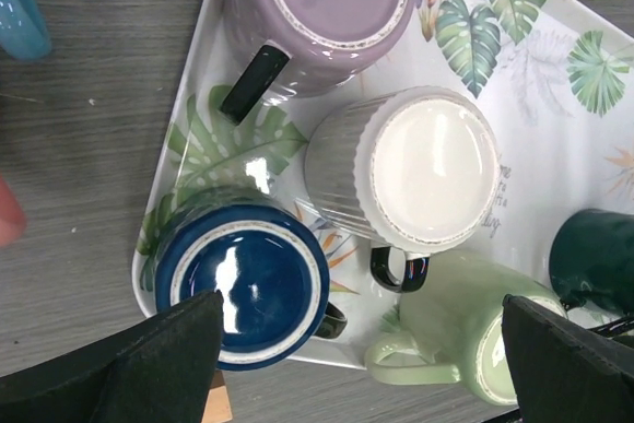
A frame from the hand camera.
A horizontal scan of the image sees the blue mug located at column 10, row 20 before the white mug located at column 399, row 154. At which edge, left or right, does the scan finish?
=> right
With a barrier placed midway between the white mug located at column 399, row 154 and the blue mug located at column 10, row 20, which side of it in the image, right or left, would the arm reach to grab the white mug located at column 399, row 154?
=> right
Does a leftward nudge carry the tray located at column 596, row 110 toward the centre or away from the centre of the image?
=> toward the centre
If the camera were level and pointing due south, would the tray located at column 596, row 110 be toward the east or west?
=> west
